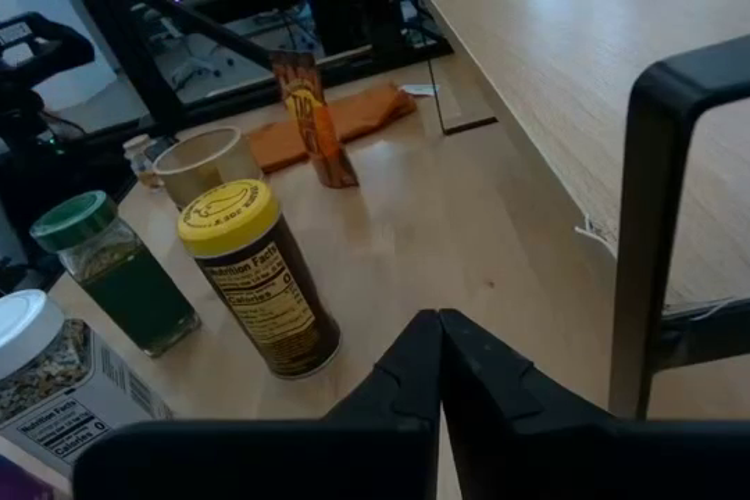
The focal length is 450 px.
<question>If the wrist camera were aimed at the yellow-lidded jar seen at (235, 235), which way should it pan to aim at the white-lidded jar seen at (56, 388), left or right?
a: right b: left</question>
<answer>b</answer>
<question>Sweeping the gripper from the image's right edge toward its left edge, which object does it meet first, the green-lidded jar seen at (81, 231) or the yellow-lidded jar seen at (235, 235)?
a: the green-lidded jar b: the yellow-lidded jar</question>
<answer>b</answer>
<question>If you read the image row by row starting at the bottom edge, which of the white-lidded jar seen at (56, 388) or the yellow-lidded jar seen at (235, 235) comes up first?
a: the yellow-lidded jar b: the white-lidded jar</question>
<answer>b</answer>
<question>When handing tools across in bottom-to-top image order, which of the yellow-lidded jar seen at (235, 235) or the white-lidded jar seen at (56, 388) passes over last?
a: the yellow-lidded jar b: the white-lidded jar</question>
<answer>a</answer>
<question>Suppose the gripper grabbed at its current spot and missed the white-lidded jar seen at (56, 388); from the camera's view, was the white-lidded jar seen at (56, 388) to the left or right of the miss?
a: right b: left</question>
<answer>b</answer>
